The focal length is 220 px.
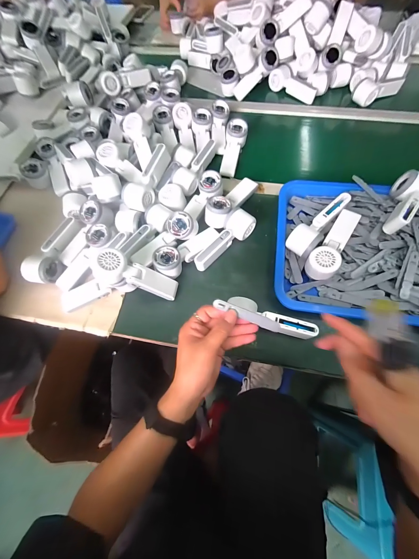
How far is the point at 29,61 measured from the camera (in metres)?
0.786

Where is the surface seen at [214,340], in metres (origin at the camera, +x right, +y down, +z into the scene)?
(0.006, 0.078, 0.286)

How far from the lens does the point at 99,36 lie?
0.847 meters

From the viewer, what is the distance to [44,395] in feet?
2.532

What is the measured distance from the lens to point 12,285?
507 mm

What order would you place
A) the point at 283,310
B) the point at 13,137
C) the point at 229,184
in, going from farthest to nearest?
the point at 13,137 → the point at 229,184 → the point at 283,310

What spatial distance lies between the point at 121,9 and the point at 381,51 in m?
1.153

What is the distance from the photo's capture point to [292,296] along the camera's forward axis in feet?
1.506

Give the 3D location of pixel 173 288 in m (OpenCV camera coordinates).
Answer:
(-0.074, 0.019, 0.463)

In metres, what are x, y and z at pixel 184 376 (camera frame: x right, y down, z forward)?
(-0.033, 0.125, 0.287)

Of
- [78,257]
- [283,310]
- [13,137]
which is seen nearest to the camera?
[283,310]

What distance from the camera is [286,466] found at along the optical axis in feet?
1.169

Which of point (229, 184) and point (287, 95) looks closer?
point (229, 184)

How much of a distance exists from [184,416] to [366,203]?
1.861ft

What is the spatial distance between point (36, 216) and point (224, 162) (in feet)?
1.745

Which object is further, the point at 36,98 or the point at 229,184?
the point at 36,98

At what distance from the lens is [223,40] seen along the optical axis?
77.9 centimetres

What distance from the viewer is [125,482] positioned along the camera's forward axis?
301mm

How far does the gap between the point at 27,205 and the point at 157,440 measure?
0.669 metres

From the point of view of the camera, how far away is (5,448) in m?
1.077

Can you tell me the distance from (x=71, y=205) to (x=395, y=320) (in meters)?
0.647

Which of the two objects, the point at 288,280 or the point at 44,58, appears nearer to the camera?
the point at 288,280

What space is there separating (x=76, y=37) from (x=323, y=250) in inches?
44.38
